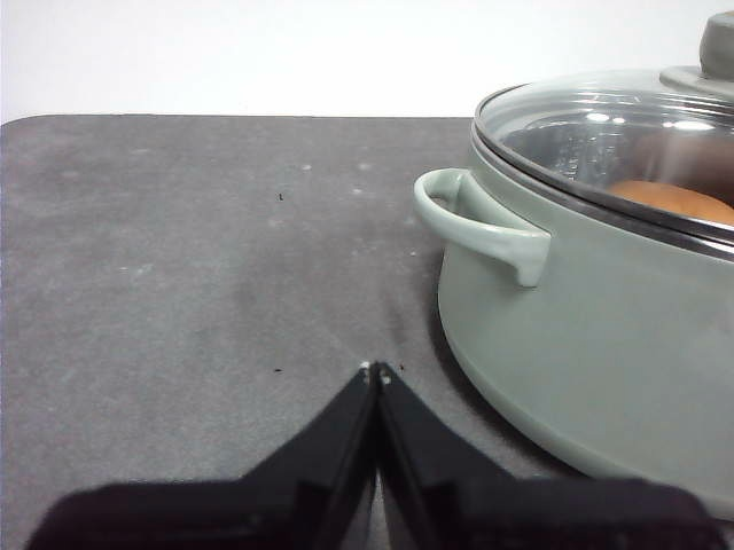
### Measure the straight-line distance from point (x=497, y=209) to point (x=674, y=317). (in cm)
8 centimetres

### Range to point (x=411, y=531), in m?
0.08 metres

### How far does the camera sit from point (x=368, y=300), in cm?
37 centimetres

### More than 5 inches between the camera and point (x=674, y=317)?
yes

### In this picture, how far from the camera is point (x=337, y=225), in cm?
46 centimetres

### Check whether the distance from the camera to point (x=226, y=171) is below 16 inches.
no

